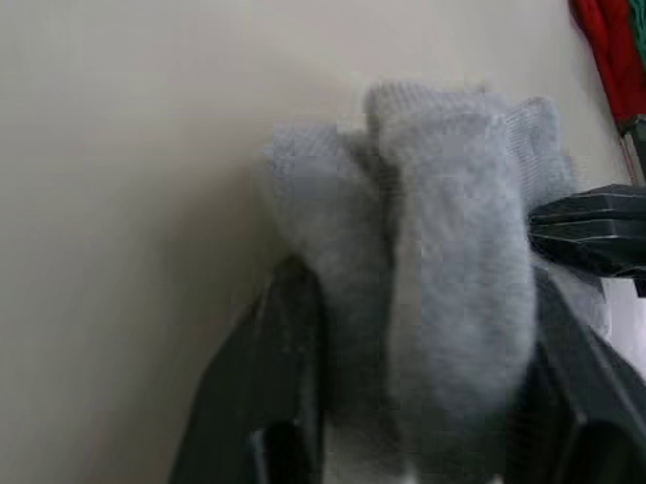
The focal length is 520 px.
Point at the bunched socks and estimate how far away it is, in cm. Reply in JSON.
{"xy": [443, 286], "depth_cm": 6.3}
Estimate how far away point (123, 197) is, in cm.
8.4
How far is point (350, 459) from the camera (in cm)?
7.9
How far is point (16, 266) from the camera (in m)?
0.072
